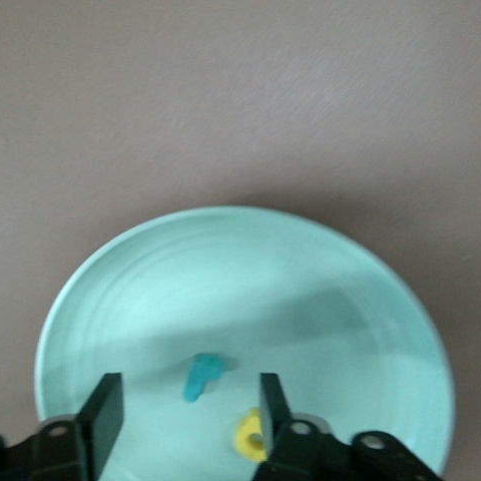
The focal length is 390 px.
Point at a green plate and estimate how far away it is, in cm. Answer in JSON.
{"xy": [266, 290], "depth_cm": 18.7}
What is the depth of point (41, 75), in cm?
18.9
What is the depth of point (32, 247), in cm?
20.8
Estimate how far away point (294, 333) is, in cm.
19.0
